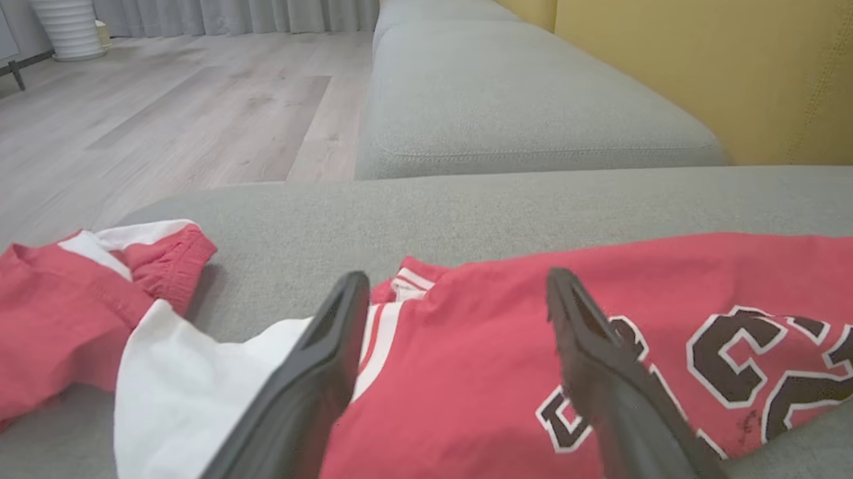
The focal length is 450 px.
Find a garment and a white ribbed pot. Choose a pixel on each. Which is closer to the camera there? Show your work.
Garment: pixel (31, 334), depth: about 20.5 cm
White ribbed pot: pixel (63, 10), depth: about 251.4 cm
Depths: 20.5 < 251.4
Answer: garment
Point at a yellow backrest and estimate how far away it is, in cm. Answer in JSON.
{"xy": [812, 15], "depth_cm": 57.4}
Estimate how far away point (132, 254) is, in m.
0.29
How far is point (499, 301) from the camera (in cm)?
23.5
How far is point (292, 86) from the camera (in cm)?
213.7
